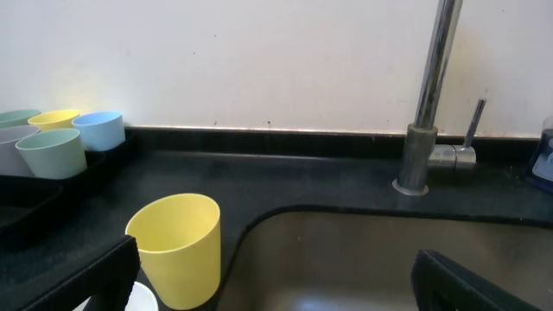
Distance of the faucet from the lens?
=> approx. 38.1 centimetres
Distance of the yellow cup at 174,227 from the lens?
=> approx. 27.8 centimetres
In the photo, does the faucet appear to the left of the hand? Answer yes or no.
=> no
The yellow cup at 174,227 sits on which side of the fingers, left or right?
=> left
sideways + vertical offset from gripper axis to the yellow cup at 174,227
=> 10.2 centimetres to the left, then 11.8 centimetres down
